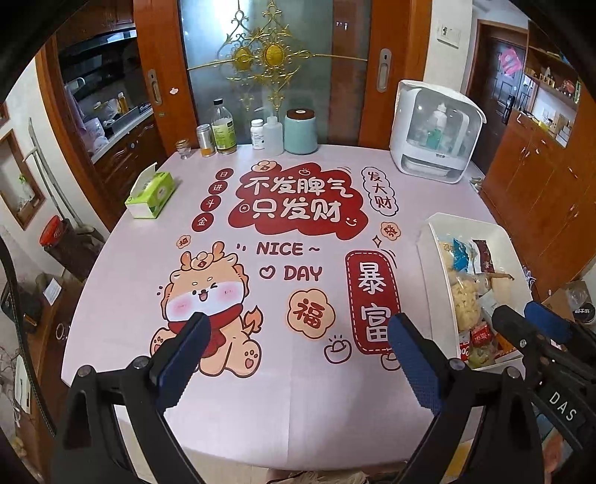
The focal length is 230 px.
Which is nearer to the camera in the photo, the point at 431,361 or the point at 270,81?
the point at 431,361

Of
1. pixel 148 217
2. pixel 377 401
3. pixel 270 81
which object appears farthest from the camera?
pixel 270 81

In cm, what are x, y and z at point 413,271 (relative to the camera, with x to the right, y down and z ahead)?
(23.5, 3.9, 41.8)

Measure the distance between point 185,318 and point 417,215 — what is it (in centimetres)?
57.1

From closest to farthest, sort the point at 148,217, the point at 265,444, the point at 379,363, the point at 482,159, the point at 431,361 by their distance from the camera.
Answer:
1. the point at 431,361
2. the point at 265,444
3. the point at 379,363
4. the point at 148,217
5. the point at 482,159

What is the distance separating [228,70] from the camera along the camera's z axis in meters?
0.555

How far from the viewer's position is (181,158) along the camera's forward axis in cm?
71.6

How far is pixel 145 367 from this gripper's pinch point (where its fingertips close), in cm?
8.7

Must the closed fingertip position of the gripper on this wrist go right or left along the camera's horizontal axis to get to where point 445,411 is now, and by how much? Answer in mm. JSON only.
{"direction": "right", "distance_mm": 46}

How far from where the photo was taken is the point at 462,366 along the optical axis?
62 millimetres

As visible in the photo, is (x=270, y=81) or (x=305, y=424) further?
(x=270, y=81)

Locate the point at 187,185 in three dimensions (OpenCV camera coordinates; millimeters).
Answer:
(-322, -197, 605)

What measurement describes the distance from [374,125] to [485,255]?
57.2 centimetres

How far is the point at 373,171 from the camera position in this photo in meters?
0.634

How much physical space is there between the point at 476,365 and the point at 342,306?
28.2 centimetres

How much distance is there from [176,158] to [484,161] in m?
3.215

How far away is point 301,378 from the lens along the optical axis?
1.007 feet

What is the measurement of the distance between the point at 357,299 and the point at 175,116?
85.6cm

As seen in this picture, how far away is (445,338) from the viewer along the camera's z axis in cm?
28.1

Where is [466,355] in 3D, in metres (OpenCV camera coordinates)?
(0.290, 0.177, 0.280)

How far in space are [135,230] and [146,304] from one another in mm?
241

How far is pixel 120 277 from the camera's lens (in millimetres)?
411

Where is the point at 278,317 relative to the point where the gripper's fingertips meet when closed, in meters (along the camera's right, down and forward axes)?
(-0.029, 0.073, 0.239)

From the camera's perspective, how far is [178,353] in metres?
0.078

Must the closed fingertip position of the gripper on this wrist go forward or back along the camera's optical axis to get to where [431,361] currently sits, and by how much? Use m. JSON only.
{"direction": "back", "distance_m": 0.062}

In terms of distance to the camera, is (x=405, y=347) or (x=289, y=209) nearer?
(x=405, y=347)

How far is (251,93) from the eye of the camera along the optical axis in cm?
63.1
